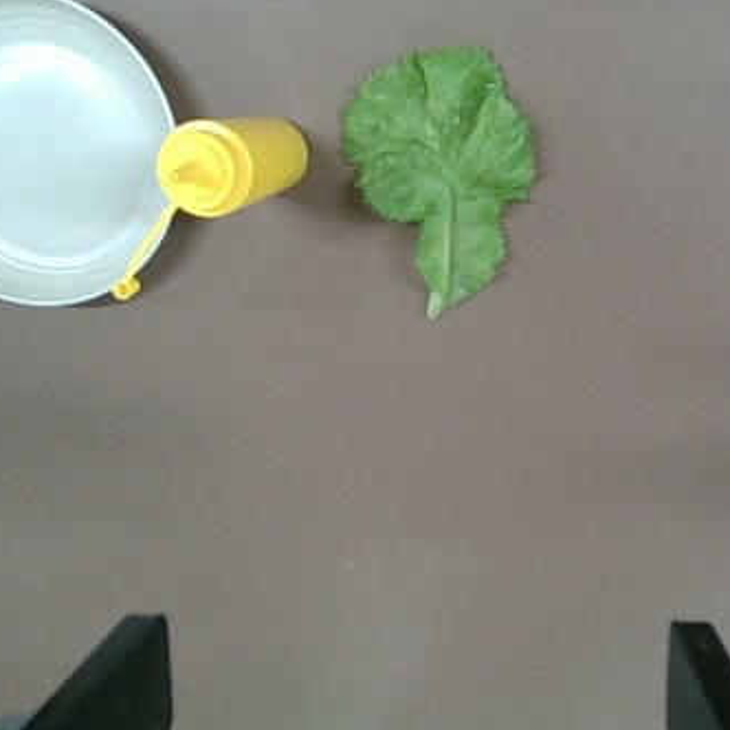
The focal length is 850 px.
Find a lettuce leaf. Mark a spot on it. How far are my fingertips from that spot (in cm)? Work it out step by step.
Where the fingertips would meet: pixel (426, 640), depth: about 16.4 cm
Lettuce leaf: pixel (443, 163), depth: about 53.5 cm
Ahead = object depth - fingertip depth = 53.5 - 16.4 = 37.1 cm
Right of the fingertips: about -1.4 cm
Down from the fingertips: about -16.5 cm
Distance = sqrt(ahead^2 + right^2 + down^2) = sqrt(37.1^2 + (-1.4)^2 + (-16.5)^2) = 40.6 cm
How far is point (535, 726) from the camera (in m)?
0.659
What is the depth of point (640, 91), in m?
0.535
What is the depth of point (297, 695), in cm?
66.0
